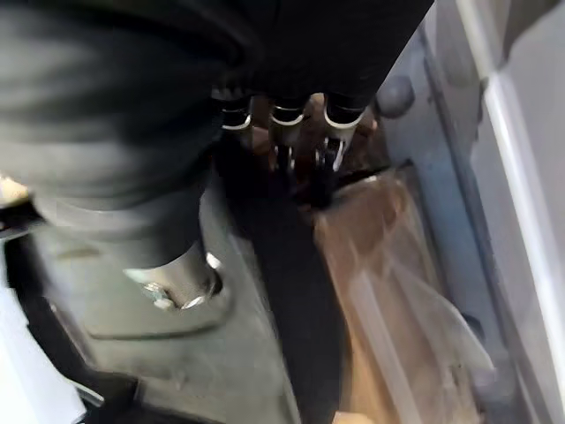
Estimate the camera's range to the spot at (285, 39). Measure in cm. Roughly 6.1 cm
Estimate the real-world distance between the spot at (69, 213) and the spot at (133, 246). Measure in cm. Roughly 1.5 cm
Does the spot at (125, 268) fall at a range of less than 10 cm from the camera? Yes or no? Yes
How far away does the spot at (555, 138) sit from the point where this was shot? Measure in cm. Roughly 13.5 cm
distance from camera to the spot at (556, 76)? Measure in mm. Roughly 126 mm
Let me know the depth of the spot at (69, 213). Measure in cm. Roughly 5.9 cm
